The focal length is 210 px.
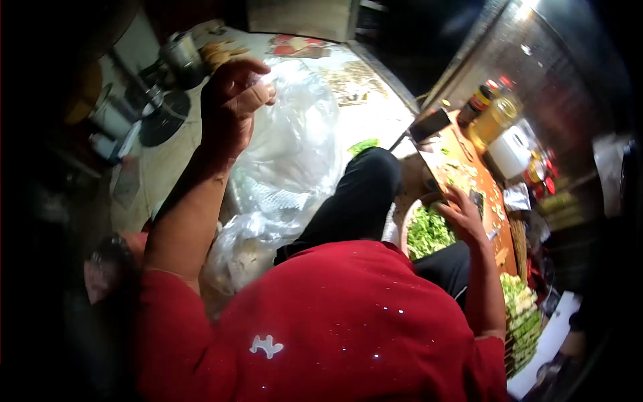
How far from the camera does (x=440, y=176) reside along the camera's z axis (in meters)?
0.67

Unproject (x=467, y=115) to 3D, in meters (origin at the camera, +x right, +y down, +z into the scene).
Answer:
(0.616, -0.331, 0.681)

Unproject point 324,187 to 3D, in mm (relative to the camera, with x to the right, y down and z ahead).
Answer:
(1, -10, 373)

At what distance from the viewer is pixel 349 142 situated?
36.56 inches

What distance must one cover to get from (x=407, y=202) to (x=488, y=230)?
15.99 inches

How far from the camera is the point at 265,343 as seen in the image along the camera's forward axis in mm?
152

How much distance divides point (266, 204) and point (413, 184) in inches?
26.27

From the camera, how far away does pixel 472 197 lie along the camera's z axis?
0.64 metres

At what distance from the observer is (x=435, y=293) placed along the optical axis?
0.22 metres

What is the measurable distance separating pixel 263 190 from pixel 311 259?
0.46 meters

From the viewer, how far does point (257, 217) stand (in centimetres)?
64.5

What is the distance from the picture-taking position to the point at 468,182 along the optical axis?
2.163ft

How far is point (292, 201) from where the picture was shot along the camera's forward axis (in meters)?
0.70

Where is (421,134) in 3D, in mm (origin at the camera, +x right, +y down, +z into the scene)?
(357, -213, 677)

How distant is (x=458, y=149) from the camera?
2.268ft
